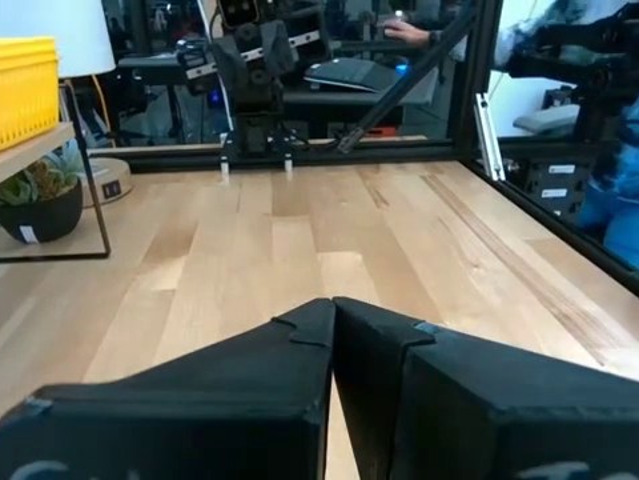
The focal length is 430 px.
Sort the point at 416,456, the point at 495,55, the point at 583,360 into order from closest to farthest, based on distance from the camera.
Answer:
1. the point at 416,456
2. the point at 583,360
3. the point at 495,55

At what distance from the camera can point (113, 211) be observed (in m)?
0.60

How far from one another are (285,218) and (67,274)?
0.27 meters

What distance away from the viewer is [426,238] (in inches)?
20.75

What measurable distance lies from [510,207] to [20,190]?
622 mm

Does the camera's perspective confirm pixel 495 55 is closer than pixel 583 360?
No

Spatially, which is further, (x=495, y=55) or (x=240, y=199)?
(x=495, y=55)

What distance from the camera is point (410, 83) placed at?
782 mm

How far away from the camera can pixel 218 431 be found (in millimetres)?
37

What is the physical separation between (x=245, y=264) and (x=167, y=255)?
0.318 feet

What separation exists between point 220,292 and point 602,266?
399 millimetres

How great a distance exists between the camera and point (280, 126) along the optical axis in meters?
0.75

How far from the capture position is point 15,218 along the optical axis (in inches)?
18.73

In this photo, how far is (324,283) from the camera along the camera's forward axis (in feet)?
1.42

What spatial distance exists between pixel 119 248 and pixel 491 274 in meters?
0.42

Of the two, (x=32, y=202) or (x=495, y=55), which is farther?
(x=495, y=55)

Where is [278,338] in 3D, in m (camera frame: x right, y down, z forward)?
(-0.006, 0.015, 0.067)

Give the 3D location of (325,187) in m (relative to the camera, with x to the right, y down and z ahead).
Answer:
(0.008, -0.083, 0.688)

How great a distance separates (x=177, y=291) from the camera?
0.42m

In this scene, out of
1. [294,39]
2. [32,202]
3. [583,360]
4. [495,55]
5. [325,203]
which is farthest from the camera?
[495,55]

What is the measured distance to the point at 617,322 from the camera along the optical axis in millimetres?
385

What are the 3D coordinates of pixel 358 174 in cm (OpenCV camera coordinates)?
(6.7, -11.4, 75.4)

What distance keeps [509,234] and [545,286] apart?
115mm
